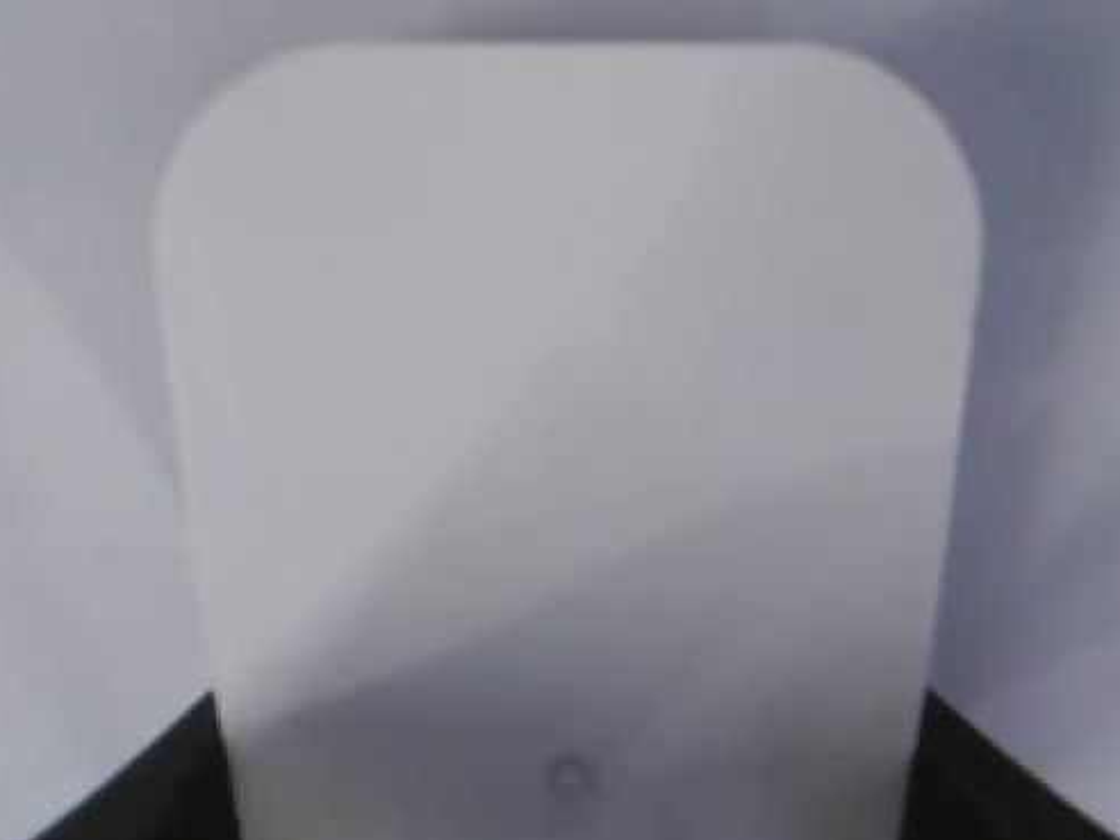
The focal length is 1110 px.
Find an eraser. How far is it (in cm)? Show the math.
Position in the image: (567, 456)
Opposite edges: (196, 567), (941, 567)
Size in the image = 941 − 196 = 745 px
Actual size ≈ 6.1 cm
Distance from the camera = focal length × actual size / size in the image = 1110 × 6.1 / 745 = 9.1 cm
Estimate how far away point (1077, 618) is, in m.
0.119
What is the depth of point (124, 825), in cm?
8.6
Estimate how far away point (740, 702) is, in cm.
9.6
